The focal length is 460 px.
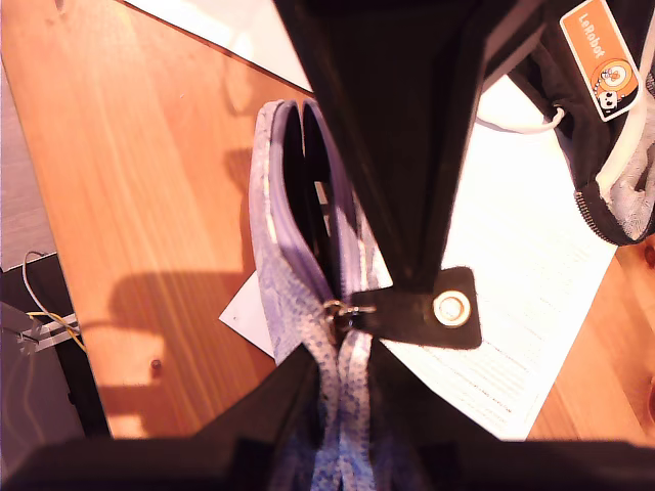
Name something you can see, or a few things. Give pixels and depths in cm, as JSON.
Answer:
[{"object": "zip", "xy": [335, 309], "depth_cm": 11.2}]

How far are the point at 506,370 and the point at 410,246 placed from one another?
0.804 feet

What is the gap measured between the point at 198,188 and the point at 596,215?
29.4cm

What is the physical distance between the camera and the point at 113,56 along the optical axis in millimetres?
324

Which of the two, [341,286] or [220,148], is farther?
[220,148]

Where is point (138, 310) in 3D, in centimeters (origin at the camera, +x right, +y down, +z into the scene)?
(-12.0, 3.8, 28.5)

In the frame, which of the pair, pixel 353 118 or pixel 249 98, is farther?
pixel 249 98

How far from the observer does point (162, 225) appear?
0.986ft

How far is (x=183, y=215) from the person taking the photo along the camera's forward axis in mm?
305

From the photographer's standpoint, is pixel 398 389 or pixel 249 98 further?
pixel 249 98

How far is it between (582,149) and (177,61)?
312mm

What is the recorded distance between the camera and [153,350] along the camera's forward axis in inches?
11.07

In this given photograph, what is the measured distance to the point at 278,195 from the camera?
129 millimetres

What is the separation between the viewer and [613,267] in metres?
0.35

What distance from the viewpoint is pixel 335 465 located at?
4.19 inches

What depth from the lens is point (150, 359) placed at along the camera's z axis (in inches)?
11.01

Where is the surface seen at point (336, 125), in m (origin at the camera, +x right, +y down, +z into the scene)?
(0.000, -0.028, 0.104)

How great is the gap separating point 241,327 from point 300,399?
8.19 inches
